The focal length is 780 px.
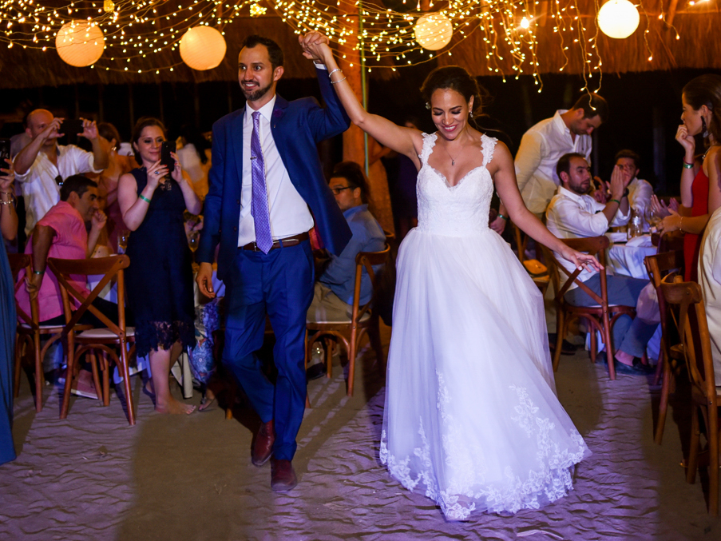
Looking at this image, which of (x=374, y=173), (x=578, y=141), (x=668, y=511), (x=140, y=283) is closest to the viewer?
(x=668, y=511)

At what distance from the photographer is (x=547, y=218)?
5.14 metres

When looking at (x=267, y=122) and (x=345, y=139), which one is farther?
(x=345, y=139)

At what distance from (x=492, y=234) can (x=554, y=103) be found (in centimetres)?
731

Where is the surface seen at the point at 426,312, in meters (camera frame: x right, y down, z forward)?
(0.26, 0.16, 2.99)

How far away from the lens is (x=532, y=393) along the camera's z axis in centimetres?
288

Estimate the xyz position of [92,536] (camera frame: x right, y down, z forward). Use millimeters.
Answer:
(-959, 950, 2798)

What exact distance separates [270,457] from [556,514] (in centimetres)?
125

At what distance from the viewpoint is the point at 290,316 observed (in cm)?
319

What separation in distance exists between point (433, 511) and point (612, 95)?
27.1 ft

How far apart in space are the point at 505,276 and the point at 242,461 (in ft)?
4.74

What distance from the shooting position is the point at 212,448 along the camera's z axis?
143 inches

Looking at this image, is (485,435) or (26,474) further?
(26,474)

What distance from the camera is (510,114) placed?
10.0 meters

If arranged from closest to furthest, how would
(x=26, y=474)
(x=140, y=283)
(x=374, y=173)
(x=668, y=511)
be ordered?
(x=668, y=511)
(x=26, y=474)
(x=140, y=283)
(x=374, y=173)

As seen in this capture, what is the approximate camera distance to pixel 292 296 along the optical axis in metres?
3.19

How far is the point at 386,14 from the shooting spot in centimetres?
714

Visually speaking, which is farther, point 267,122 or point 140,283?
point 140,283

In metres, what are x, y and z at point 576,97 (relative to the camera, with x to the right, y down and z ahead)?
(2.69, -2.15, 9.63)

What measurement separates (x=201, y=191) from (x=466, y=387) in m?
4.33

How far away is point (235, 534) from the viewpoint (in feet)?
9.09

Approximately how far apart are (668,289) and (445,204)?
88cm

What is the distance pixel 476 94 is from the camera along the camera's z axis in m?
3.06
